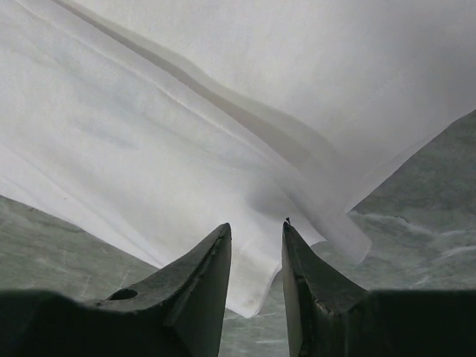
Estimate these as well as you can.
Question: How far ahead of the fingertips, along the approach axis, is the white cloth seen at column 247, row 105? [cm] A rough figure will do.
Answer: about 3 cm

